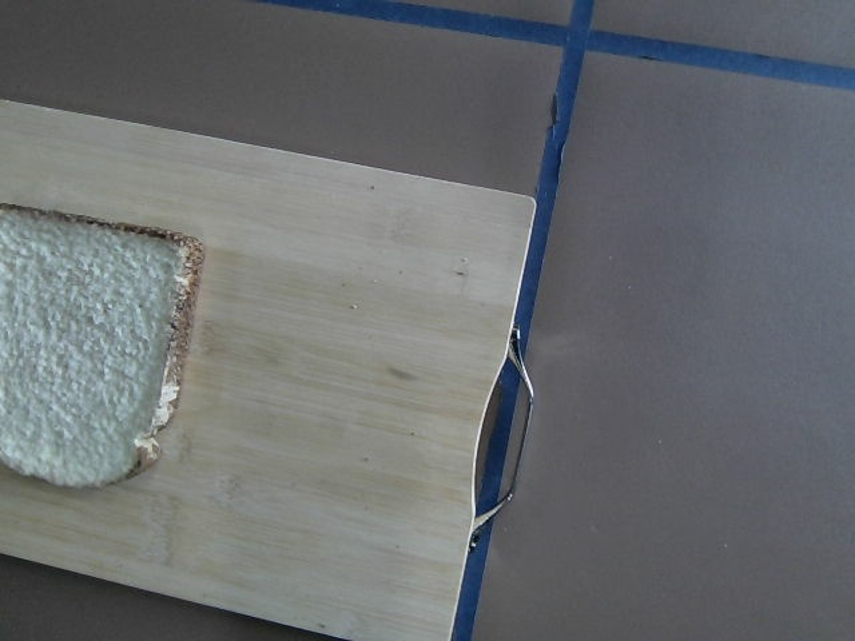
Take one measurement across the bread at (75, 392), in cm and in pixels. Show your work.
Actual span ~ 14.2 cm
Edges: (61, 485), (103, 222)
Apparent span = sqrt((103 - 61)**2 + (485 - 222)**2) = 266 px
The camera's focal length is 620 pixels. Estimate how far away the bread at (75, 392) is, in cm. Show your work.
Distance = focal length * actual span / apparent span = 620 * 14.2 / 266 = 33.1 cm
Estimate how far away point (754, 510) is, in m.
0.311
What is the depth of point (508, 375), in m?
0.318
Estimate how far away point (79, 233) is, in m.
0.323
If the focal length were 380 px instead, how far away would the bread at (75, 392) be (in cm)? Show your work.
Distance = focal length * actual span / apparent span = 380 * 14.2 / 266 = 20.3 cm
